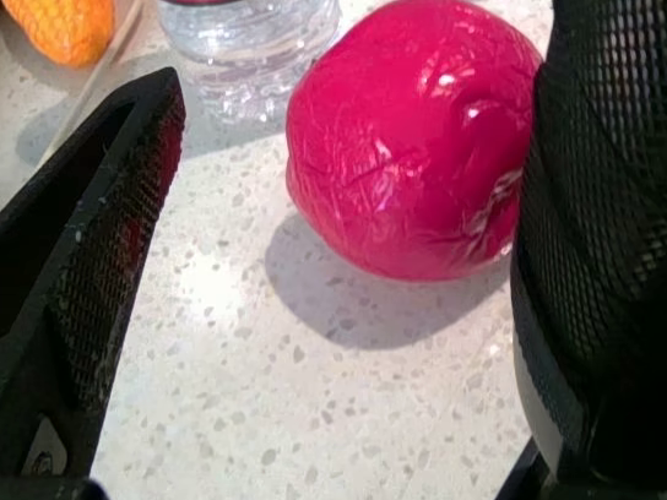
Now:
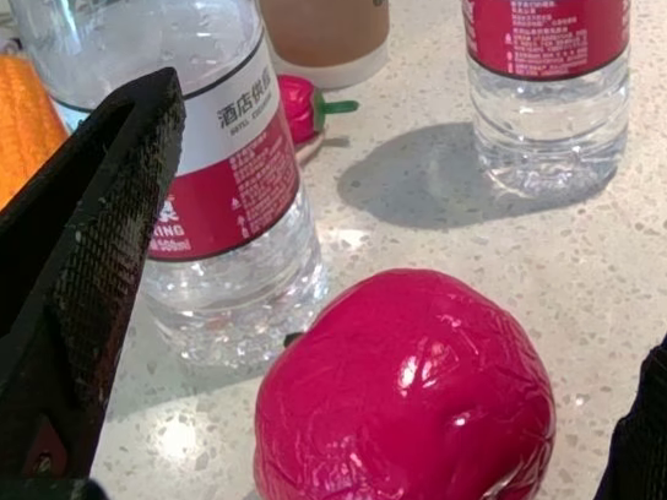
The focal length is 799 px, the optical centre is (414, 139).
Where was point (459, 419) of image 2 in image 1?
[473, 109]
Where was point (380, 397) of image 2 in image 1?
[402, 89]
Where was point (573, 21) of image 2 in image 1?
out of view
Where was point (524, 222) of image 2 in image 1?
out of view
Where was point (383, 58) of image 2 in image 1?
out of view
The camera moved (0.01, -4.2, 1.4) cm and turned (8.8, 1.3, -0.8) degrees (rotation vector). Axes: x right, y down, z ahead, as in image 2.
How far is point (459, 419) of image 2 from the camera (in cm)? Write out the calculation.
Match in image 1: (473, 109)
Lens distortion: small
Corrected for the turn = (473, 109) rotated by (-8.8, -1.3, 0.8) degrees = (455, 233)
Shift in y = 233 − 419 = -186 px
Pixels from centre = 233 − 139 = 94 px
Depth = (focal length × move down − pixels from centre × move ahead) / shift = (799 × (-4.2) − 94 × 1.4) / (-186) = (-3355.8 − 131.6) / (-186) = -3487.4 / (-186) = 18.7 cm
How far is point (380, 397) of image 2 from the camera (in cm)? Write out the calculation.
Match in image 1: (402, 89)
Lens distortion: small
Corrected for the turn = (402, 89) rotated by (-8.8, -1.3, 0.8) degrees = (384, 212)
Shift in y = 212 − 397 = -185 px
Pixels from centre = 212 − 139 = 73 px
Depth = (focal length × move down − pixels from centre × move ahead) / shift = (799 × (-4.2) − 73 × 1.4) / (-185) = (-3355.8 − 102.2) / (-185) = -3458 / (-185) = 18.7 cm
